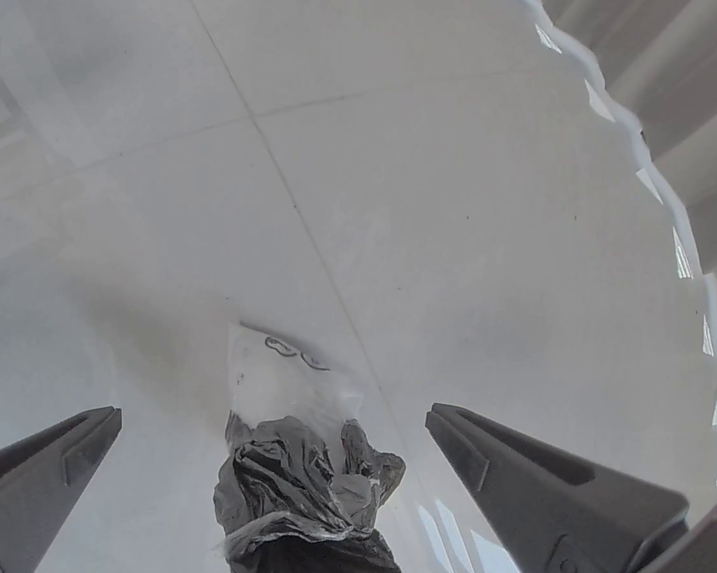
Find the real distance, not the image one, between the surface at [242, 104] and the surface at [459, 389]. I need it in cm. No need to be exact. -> 35 centimetres.
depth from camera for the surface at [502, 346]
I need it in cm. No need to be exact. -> 33 centimetres.
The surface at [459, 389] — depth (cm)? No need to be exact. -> 30 centimetres.
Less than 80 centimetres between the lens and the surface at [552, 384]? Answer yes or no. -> Yes.
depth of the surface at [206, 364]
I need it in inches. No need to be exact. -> 9 inches.
